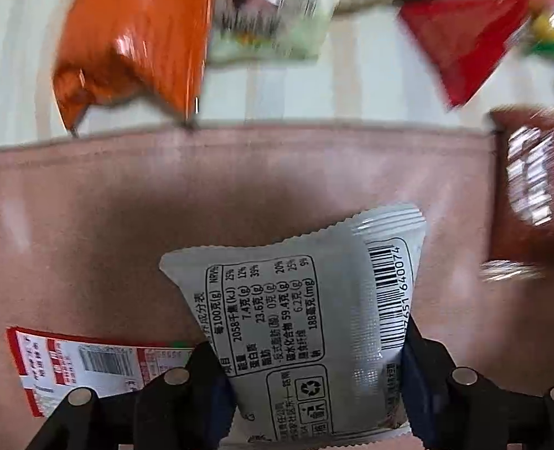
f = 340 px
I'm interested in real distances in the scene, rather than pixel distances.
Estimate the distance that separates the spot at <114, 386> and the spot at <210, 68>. 6.1 inches
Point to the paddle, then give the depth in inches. I can't find the paddle in this picture.
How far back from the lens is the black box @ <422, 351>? I can't see the black box here.
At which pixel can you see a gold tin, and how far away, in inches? I can't answer that: there isn't a gold tin in the photo.
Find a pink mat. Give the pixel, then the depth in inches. <95, 233>, 5.6 inches
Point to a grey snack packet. <311, 334>
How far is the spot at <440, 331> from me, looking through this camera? 5.5 inches
